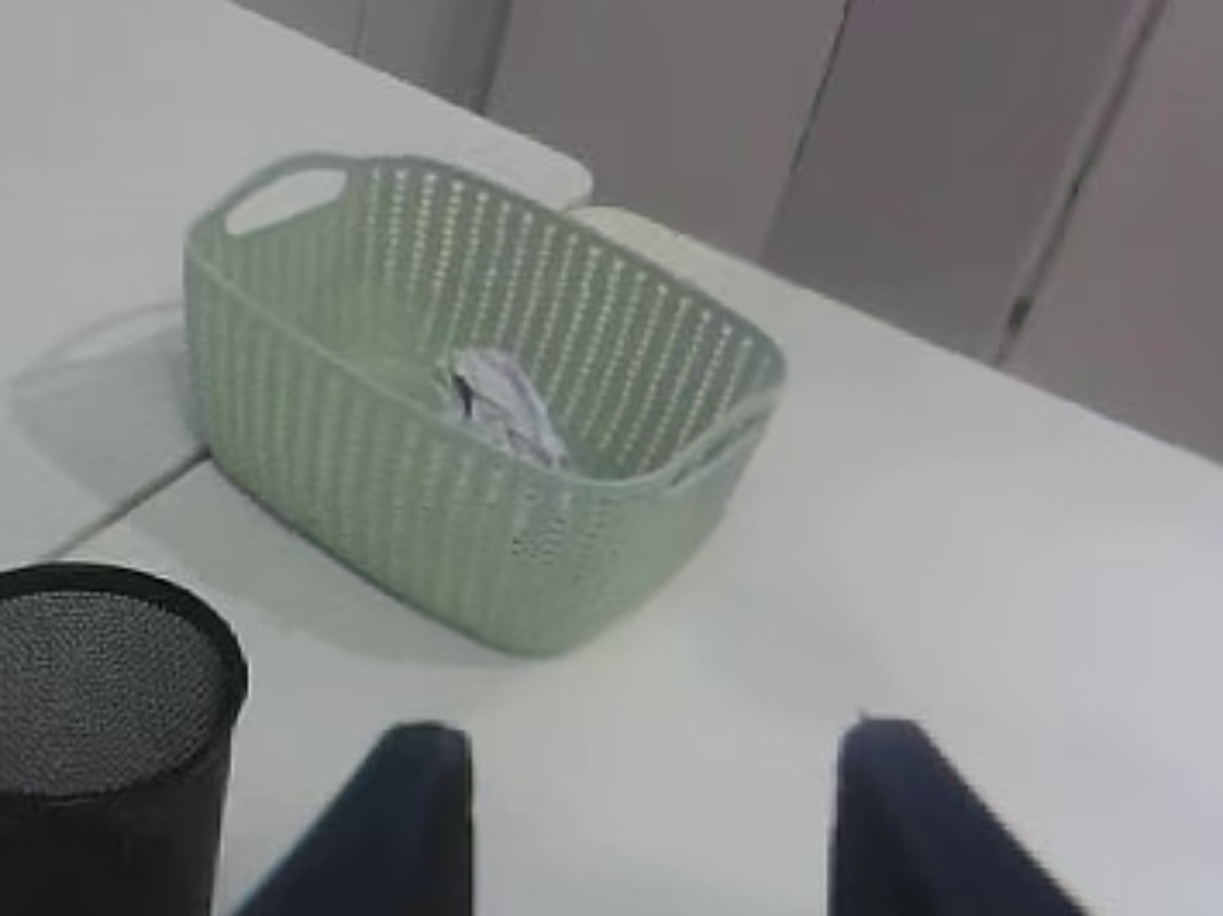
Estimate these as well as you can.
Give your best guess for how wide the basket is. Give it in mm.
216
Please identify which of the pen holder and the desk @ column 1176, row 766 is nearest the camera.
pen holder
How far does the basket lie from the point of view of this shot? Give it in mm.
554
